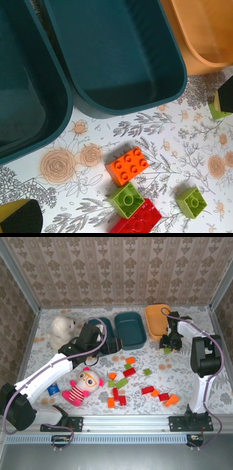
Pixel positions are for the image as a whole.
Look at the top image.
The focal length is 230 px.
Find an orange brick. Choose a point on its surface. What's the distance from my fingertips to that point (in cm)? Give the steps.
Where the fingertips would meet: at (147, 209), depth ≈ 9.4 cm
Orange brick: at (127, 165), depth ≈ 29.3 cm
Ahead = object depth − fingertip depth = 29.3 − 9.4 = 19.9 cm
Right of the fingertips ≈ -2.1 cm
Down from the fingertips ≈ 1.7 cm
Total distance = √(ahead² + right² + down²) = √(19.9² + (-2.1)² + 1.7²) = 20.1 cm
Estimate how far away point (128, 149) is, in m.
0.322
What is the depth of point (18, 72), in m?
0.270
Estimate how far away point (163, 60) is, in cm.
34.6
